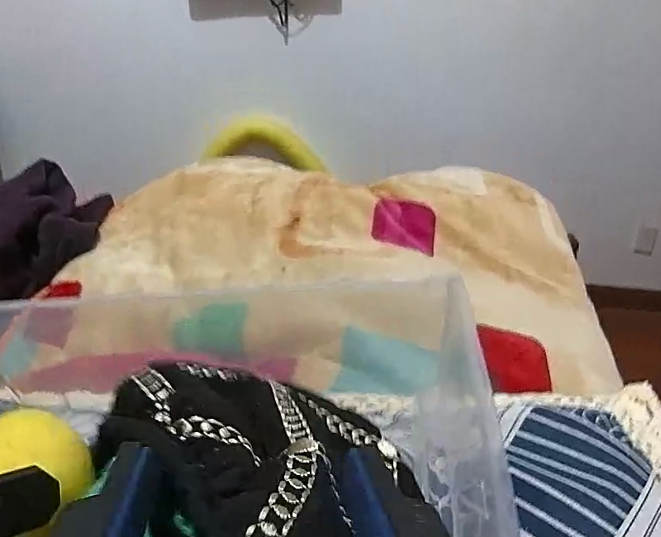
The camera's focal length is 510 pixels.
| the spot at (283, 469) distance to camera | 12 cm. |
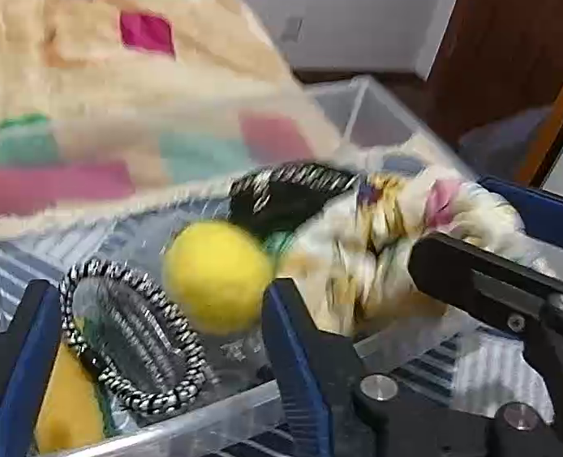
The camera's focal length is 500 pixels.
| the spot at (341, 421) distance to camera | 8 cm. |
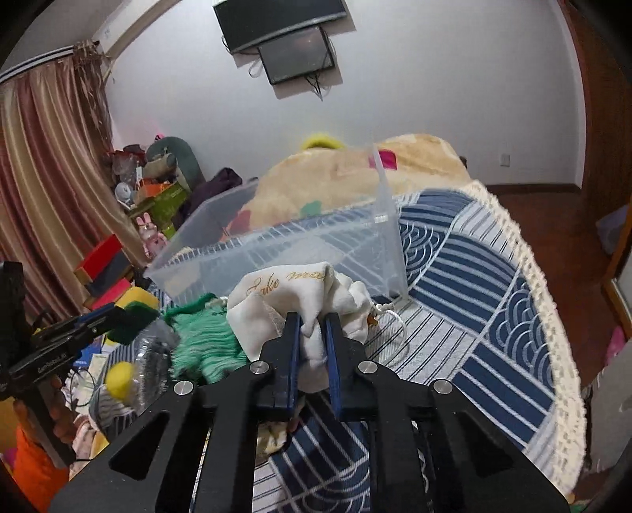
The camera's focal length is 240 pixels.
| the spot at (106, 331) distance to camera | 16 cm. |
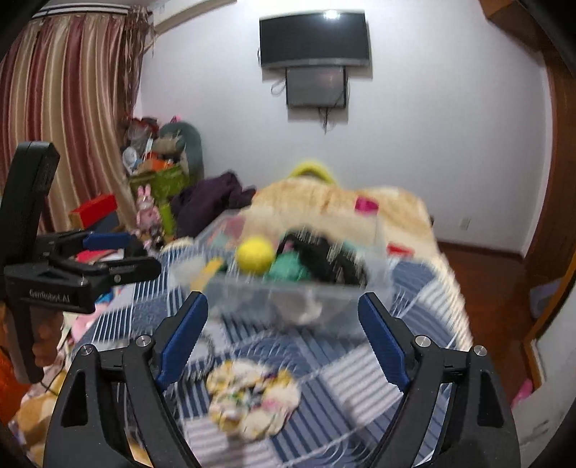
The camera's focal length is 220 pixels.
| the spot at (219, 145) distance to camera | 160 cm. |
